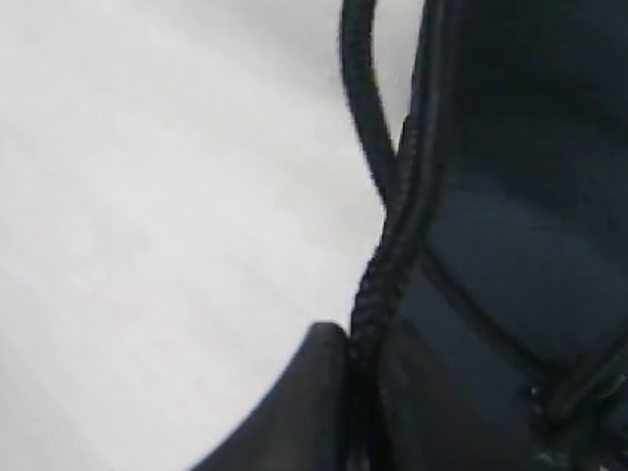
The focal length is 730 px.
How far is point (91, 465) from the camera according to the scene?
0.406 meters

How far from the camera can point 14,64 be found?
1.645 feet

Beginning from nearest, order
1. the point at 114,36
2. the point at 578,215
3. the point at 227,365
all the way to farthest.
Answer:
the point at 578,215, the point at 227,365, the point at 114,36

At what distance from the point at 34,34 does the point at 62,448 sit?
26.7 centimetres

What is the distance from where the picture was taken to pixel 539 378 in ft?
0.743

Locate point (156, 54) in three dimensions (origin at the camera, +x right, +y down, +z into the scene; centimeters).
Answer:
(-9.3, -10.7, 42.9)

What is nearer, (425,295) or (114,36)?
(425,295)

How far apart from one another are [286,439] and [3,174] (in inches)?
18.04

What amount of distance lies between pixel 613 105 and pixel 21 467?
14.84 inches

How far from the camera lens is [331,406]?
8.9cm

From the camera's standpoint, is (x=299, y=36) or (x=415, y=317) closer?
(x=415, y=317)

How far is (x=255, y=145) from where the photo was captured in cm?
38.0

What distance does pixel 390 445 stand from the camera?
8.9cm

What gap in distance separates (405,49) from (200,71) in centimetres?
12.6

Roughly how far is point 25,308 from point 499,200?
1.063 feet

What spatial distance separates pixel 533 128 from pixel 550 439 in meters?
0.099

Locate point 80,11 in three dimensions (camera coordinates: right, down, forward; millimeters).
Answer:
(-150, -145, 472)

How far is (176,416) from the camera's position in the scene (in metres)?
0.380

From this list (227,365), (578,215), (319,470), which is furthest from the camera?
(227,365)

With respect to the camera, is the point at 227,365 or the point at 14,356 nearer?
the point at 227,365

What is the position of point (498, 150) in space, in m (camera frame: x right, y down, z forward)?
(0.062, -0.029, 0.243)

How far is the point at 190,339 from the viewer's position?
0.383 metres

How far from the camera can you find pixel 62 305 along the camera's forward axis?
43.7 centimetres
